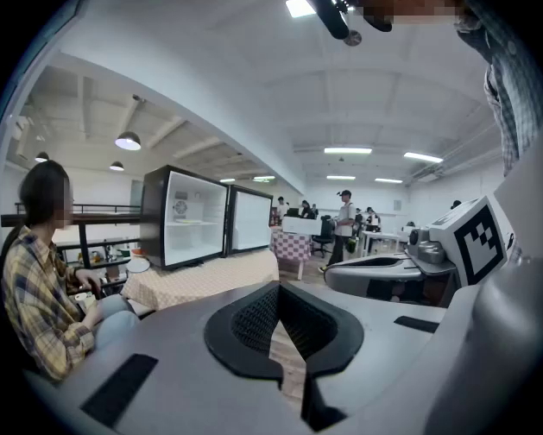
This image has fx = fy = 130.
Input: In this picture, how far from the camera is the spot at x=272, y=172? Say it as you would aloud.
Output: Three hundred twenty-two centimetres
Input: Checking: how far is the spot at x=295, y=201 from my camera right now? Say it as you would aloud.
Output: Five hundred eighteen centimetres
Input: What distance is there between the spot at x=295, y=201 and the spot at x=384, y=200? Say it as you would aloud.
Output: Three hundred ninety-six centimetres
Input: The spot at x=384, y=200 is how far from the camera? Say it as you would aloud.
Output: Four hundred fifty-five centimetres
Input: Estimate how far from the lens the spot at x=299, y=148 is. Say it as you would aloud.
Output: Three hundred ninety-five centimetres
Input: How far into the scene is the spot at x=177, y=134, counting from the camera? Say it as you would aloud.
Output: Three hundred twenty-six centimetres
Input: What's the spatial distance between the spot at x=272, y=172 and the spot at x=299, y=148? Say it as you would aloud.
Output: One hundred fifty-nine centimetres
Input: how far away is the spot at x=207, y=166 from the camera in this shot
Say it as you would aloud.
Output: Five hundred thirteen centimetres
